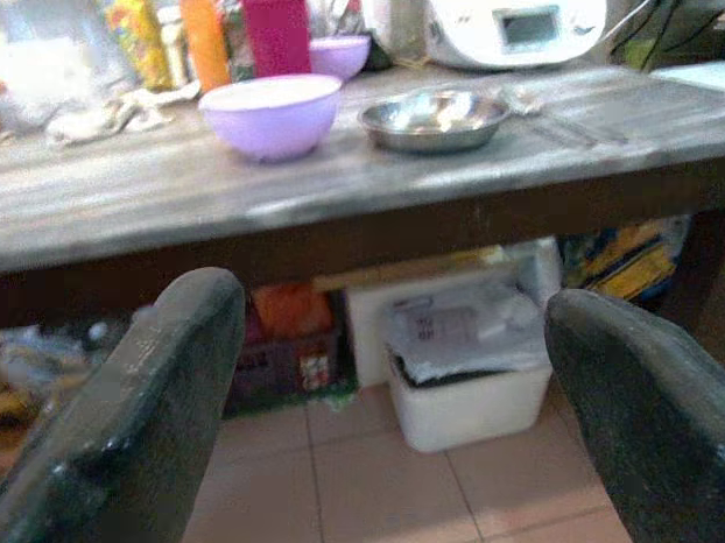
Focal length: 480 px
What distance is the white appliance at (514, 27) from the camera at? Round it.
about 0.76 m
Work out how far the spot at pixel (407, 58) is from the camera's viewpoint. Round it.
about 0.93 m
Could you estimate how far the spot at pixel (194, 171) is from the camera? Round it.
about 0.49 m
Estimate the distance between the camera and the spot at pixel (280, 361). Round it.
about 1.06 m
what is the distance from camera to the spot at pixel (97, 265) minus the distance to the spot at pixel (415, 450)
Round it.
about -0.64 m
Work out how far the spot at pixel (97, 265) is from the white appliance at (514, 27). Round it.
about 0.71 m
